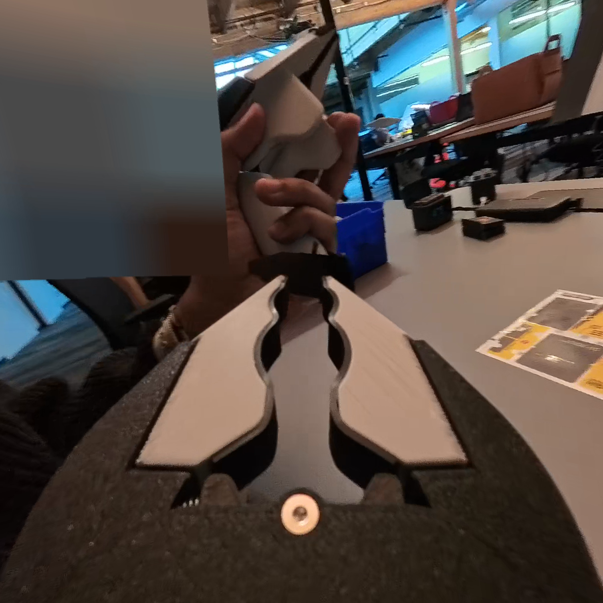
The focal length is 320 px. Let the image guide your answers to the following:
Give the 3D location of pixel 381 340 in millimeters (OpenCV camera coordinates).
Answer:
(24, 12, 95)

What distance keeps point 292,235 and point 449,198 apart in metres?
0.568

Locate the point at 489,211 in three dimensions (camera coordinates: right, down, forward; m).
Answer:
(0.334, -0.159, 0.566)

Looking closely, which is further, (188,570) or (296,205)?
(296,205)

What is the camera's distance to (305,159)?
217 millimetres

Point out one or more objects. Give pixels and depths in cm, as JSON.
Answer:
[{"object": "bench", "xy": [508, 260], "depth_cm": 42.1}]

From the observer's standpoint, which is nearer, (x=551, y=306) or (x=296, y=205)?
(x=296, y=205)

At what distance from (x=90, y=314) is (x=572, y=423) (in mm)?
1176

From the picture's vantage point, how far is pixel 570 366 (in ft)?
0.776

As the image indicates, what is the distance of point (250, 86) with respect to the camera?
18.9 centimetres

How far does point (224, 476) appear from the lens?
6.0 centimetres

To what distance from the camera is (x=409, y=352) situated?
0.091 m

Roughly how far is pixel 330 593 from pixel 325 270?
142 millimetres

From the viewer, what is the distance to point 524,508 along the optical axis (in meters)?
0.055

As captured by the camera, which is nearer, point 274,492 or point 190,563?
point 190,563

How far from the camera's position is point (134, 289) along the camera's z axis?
163.7cm

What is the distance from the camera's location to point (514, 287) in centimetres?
35.8

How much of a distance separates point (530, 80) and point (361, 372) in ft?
8.227
